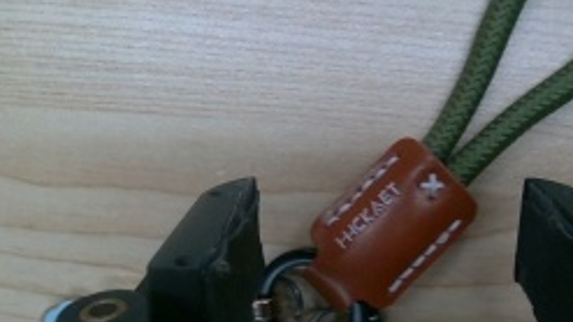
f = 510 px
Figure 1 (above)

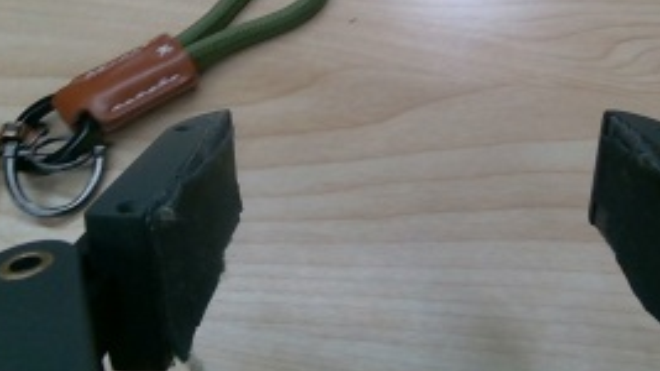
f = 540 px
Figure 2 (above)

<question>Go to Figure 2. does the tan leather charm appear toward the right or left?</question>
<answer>Left.</answer>
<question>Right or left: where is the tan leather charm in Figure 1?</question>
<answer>Right.</answer>
